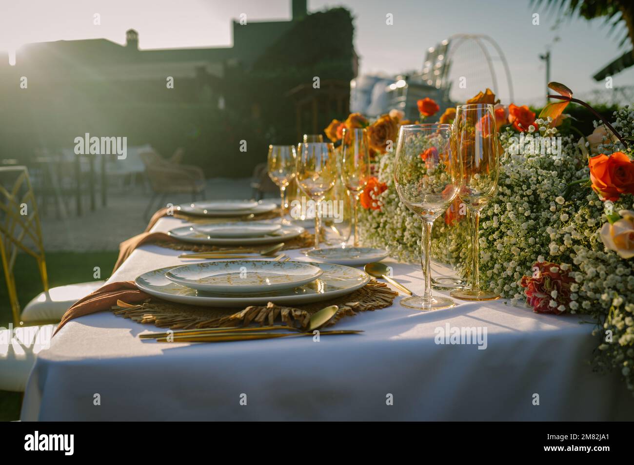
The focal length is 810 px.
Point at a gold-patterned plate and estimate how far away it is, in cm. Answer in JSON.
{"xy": [294, 296], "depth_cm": 97.2}
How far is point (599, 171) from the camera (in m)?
0.891
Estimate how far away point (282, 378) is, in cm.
87.0
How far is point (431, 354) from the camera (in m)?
0.900
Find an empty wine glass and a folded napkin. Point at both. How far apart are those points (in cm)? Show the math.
Empty wine glass: at (477, 179), depth ~ 100.2 cm
Folded napkin: at (104, 300), depth ~ 99.0 cm
Gap in the image plane ~ 48.2 cm
Depth gap = 100.2 - 99.0 = 1.2 cm
Total distance = sqrt(gap in the image plane**2 + depth gap**2) = sqrt(48.2**2 + 1.2**2) = 48.2 cm
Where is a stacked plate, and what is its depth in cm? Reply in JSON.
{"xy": [251, 282], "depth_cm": 104.1}
